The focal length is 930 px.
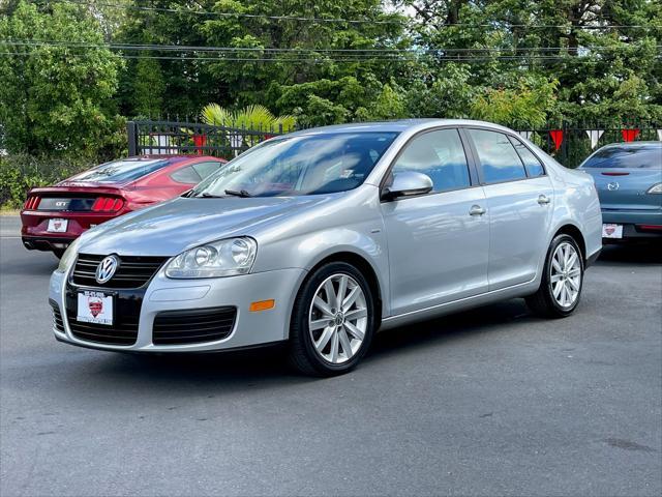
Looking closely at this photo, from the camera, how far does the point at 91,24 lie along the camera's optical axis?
113ft

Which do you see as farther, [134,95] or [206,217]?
[134,95]

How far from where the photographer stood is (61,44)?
102 feet

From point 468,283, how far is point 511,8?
3466 cm

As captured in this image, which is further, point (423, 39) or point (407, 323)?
point (423, 39)

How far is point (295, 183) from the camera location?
21.4ft

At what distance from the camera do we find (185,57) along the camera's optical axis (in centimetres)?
4481

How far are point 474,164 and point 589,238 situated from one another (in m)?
1.67

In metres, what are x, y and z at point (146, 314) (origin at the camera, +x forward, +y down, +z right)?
(5.44, 0.38, -1.08)

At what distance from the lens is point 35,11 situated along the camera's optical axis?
33562 millimetres

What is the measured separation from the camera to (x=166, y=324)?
17.9ft

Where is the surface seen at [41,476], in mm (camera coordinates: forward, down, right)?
(4289, 1049, -1329)

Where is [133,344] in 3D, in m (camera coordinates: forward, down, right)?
(5.55, 0.57, -1.17)

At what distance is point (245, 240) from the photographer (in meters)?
5.55

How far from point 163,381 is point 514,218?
9.83ft

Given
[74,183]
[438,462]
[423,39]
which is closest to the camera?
[438,462]

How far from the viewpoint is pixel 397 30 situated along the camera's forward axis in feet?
136

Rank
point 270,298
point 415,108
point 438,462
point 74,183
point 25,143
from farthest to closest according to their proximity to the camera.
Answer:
point 25,143, point 415,108, point 74,183, point 270,298, point 438,462

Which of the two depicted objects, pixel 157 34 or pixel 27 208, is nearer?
pixel 27 208

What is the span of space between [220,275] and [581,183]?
13.3 feet

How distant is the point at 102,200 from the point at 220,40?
32.7 m

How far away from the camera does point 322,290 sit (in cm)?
586

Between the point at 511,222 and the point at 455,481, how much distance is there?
11.3ft
